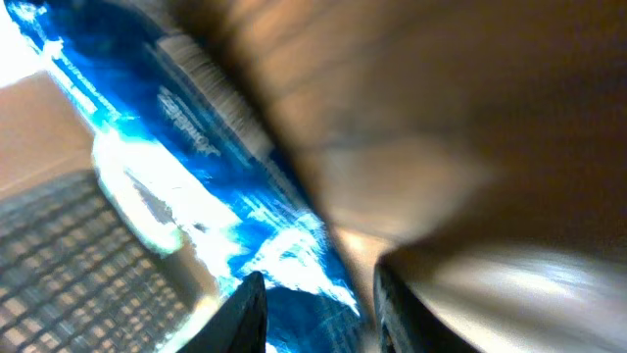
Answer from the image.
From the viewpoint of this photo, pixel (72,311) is 49 centimeters away.
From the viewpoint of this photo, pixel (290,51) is 7 centimeters away.
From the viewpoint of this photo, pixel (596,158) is 4 centimeters away.
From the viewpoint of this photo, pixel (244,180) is 9 centimeters away.
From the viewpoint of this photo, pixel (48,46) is 9 centimeters away.
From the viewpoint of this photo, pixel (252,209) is 10 centimeters away.
